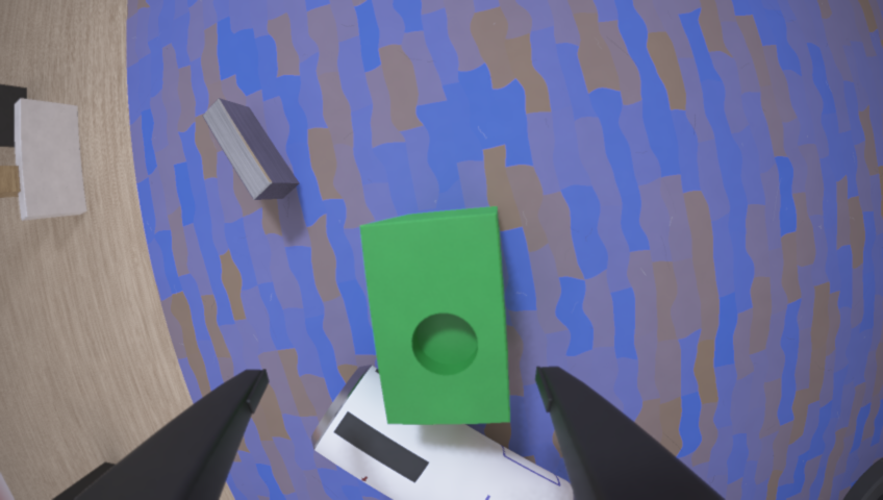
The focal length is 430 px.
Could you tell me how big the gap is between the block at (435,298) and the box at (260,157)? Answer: 6.2 cm
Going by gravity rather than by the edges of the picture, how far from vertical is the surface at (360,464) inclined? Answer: 82°
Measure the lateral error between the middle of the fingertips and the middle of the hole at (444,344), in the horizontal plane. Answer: 1.0 cm
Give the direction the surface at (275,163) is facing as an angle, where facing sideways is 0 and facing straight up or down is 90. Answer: 0°
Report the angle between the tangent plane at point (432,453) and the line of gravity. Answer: 46°
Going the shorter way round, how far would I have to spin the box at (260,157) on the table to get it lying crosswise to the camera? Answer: 53°
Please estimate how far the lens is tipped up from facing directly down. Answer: 11°
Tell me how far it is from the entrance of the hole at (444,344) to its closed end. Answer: 1.0 cm
